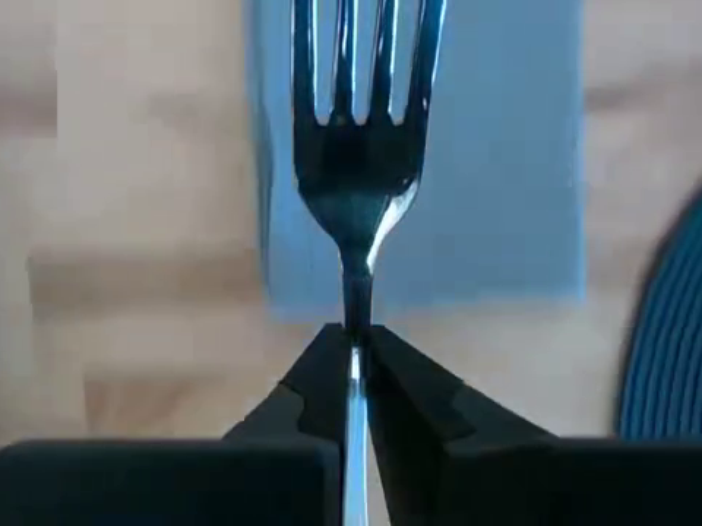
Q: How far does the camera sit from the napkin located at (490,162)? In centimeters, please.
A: 18.6 centimeters
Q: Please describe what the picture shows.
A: A gripper with dark fingers holds a metal fork above a light wooden surface, on which lie a folded blue napkin and, at the right edge, part of a round, ridged blue object.
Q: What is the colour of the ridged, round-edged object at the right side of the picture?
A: Dark blue
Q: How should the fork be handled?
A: It should be held securely by its handle, with the tines kept pointed away from people.
